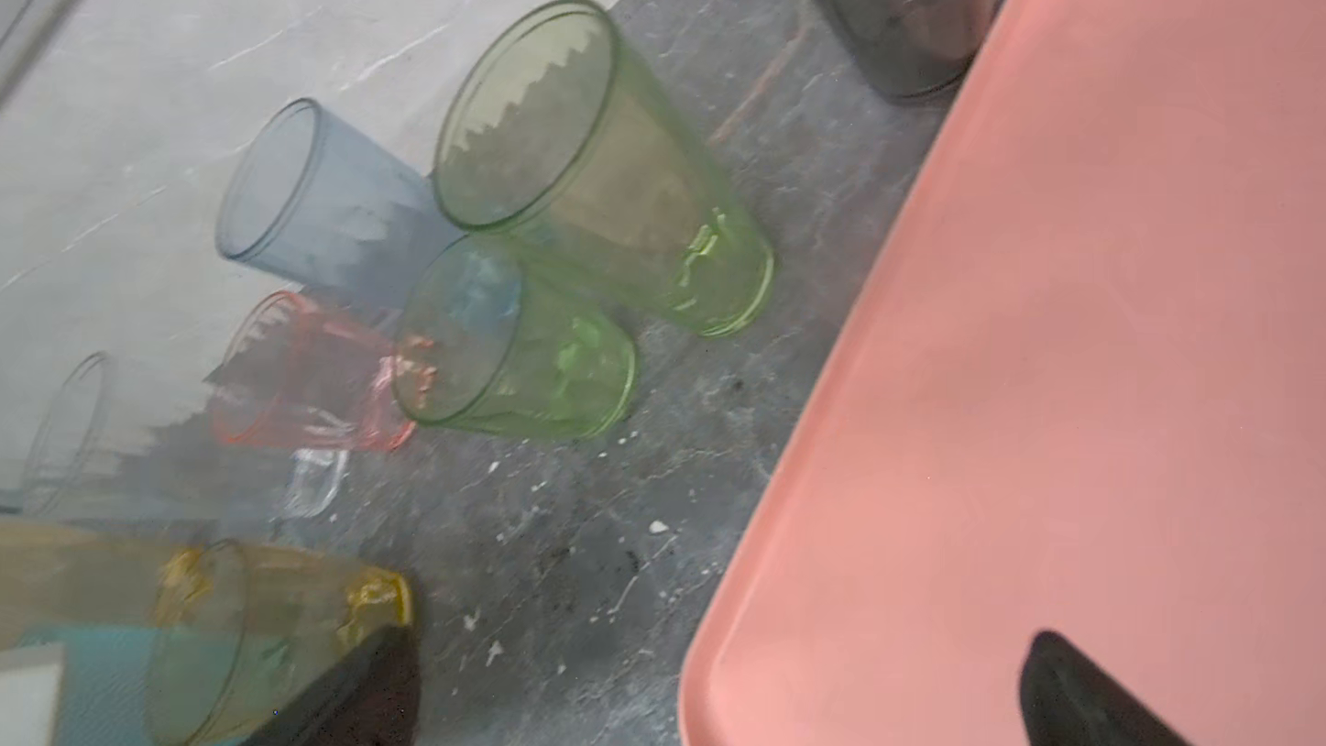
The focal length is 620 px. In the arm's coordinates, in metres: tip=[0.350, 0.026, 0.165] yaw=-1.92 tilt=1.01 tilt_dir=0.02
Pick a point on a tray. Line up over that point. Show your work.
Tray: pixel (1223, 405)
Spot straight below the gripper: (932, 632)
Error right in the image: about 0.101 m
Error up in the image: about 0.060 m
Image right, in the arm's axes = (cos(yaw), sin(yaw)) = (cos(-1.92), sin(-1.92)) = (-0.342, -0.940)
Image up, in the arm's axes = (-sin(yaw), cos(yaw)) = (0.940, -0.342)
Move = error right * image right + error up * image up = 0.101 * (-0.342, -0.940) + 0.060 * (0.940, -0.342) = (0.022, -0.115) m
Goal = tip + move = (0.350, 0.026) + (0.022, -0.115) = (0.372, -0.089) m
Distance to move = sqrt(0.022^2 + (-0.115)^2) = 0.117 m
Lined up to begin with (within 0.02 m)? 0.117 >= 0.02, so no
